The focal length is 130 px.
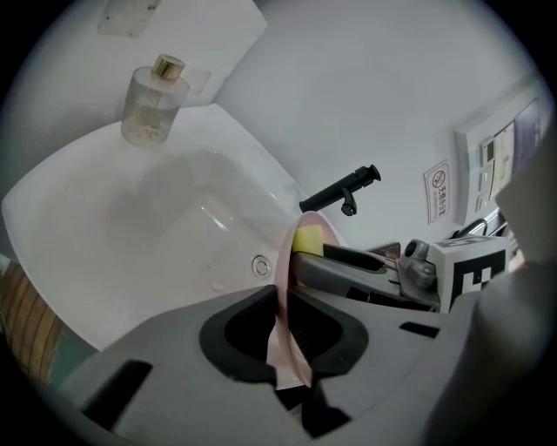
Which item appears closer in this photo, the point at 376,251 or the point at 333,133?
the point at 333,133

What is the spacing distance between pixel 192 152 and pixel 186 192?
0.227 ft

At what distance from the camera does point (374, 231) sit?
1.465 feet

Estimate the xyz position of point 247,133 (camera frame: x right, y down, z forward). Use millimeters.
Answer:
(-75, -217, 279)

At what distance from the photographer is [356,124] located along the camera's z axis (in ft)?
0.83

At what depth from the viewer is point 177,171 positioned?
15.9 cm

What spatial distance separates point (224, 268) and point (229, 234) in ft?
0.23

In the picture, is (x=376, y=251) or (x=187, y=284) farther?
(x=376, y=251)

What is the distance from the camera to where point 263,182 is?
0.26 metres

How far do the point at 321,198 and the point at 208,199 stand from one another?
253 mm

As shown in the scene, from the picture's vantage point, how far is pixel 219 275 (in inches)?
8.70

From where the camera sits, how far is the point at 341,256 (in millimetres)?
162

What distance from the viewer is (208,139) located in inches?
7.64

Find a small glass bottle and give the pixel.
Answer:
(150, 104)

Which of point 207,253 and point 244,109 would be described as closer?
point 207,253

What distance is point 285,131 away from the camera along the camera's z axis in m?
0.29

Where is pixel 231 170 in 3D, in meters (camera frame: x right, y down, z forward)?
(-0.091, -0.101, 0.233)

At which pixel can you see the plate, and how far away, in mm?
[283,270], 105 mm

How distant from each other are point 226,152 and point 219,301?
240 mm
